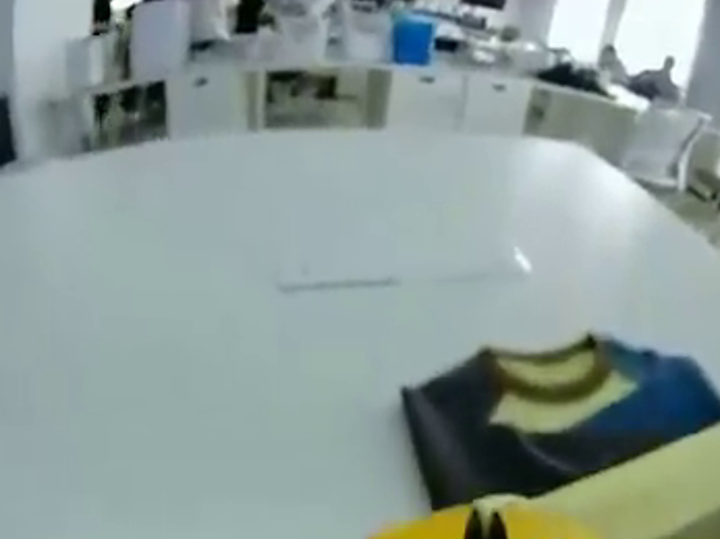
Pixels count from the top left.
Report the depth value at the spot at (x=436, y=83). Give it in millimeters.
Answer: 2132mm
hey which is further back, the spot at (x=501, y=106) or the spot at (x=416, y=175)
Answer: The spot at (x=501, y=106)
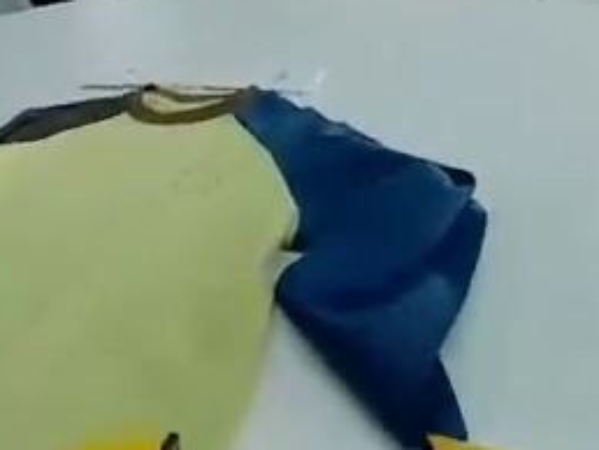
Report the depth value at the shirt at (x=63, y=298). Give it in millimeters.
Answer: 254mm
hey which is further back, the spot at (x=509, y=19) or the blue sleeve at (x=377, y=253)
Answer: The spot at (x=509, y=19)
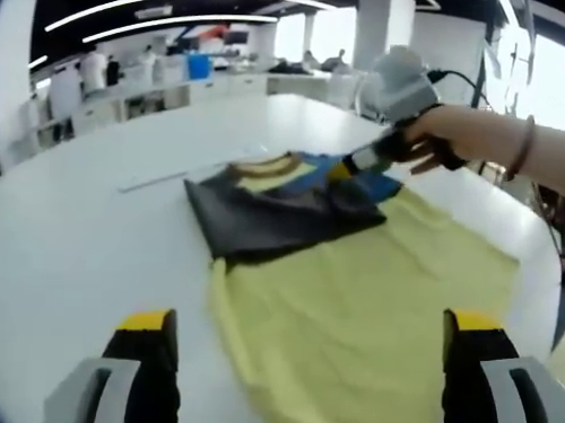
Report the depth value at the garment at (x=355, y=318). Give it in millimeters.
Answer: 186mm
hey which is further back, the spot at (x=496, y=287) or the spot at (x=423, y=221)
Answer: The spot at (x=423, y=221)
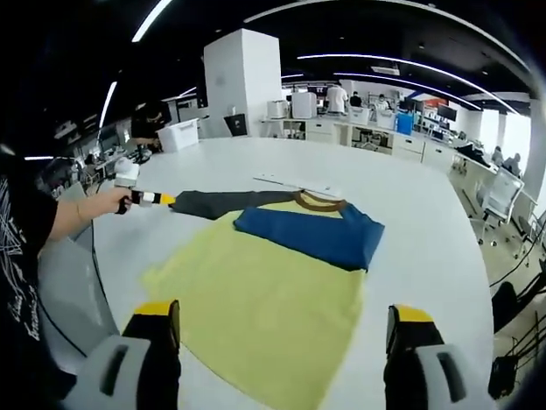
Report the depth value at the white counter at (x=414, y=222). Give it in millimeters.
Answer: 356mm
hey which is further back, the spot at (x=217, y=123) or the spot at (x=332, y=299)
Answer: The spot at (x=217, y=123)
